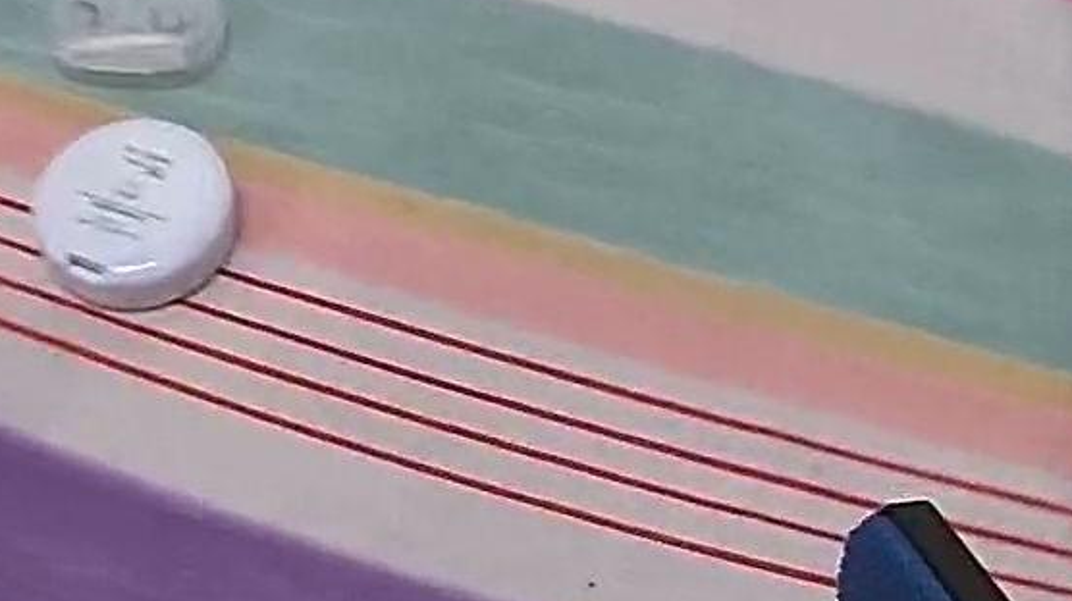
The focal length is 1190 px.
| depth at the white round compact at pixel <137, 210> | 12.6 inches |
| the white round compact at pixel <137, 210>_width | 2.2 inches |
